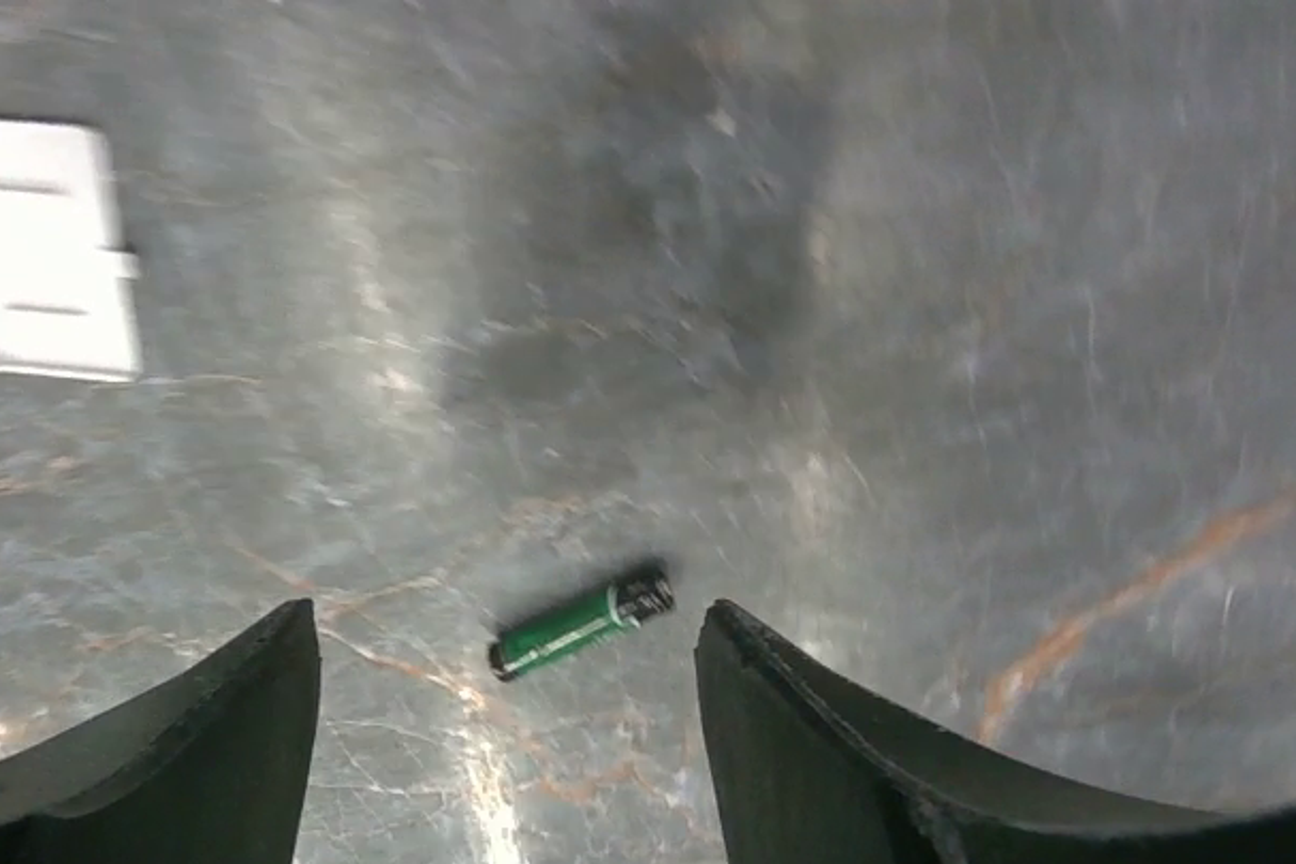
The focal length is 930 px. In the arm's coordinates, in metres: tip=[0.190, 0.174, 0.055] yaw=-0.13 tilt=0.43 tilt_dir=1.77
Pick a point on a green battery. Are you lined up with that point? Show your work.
Green battery: pixel (633, 598)
Where the gripper would land: (543, 492)
Gap right in the image: about 0.020 m
Gap up in the image: about -0.025 m
Image right, in the arm's axes = (cos(yaw), sin(yaw)) = (cos(-0.13), sin(-0.13)) = (0.992, -0.130)
Image up, in the arm's axes = (-sin(yaw), cos(yaw)) = (0.130, 0.992)
Move = gap right * image right + gap up * image up = 0.020 * (0.992, -0.130) + (-0.025) * (0.130, 0.992) = (0.017, -0.027) m
New position = tip + move = (0.190, 0.174) + (0.017, -0.027) = (0.207, 0.147) m
Distance to move = sqrt(0.017^2 + (-0.027)^2) = 0.032 m
Lined up (within 0.02 m)? 0.032 >= 0.02, so no
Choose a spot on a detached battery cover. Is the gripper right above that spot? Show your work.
Detached battery cover: pixel (5, 182)
Where the gripper would land: (543, 492)
Gap right in the image: about -0.100 m
Gap up in the image: about 0.060 m
Image right, in the arm's axes = (cos(yaw), sin(yaw)) = (cos(-0.13), sin(-0.13)) = (0.992, -0.130)
Image up, in the arm's axes = (-sin(yaw), cos(yaw)) = (0.130, 0.992)
Move = gap right * image right + gap up * image up = -0.100 * (0.992, -0.130) + 0.060 * (0.130, 0.992) = (-0.091, 0.073) m
New position = tip + move = (0.190, 0.174) + (-0.091, 0.073) = (0.099, 0.247) m
Distance to move = sqrt((-0.091)^2 + 0.073^2) = 0.117 m
Lined up (within 0.02 m)? 0.117 >= 0.02, so no
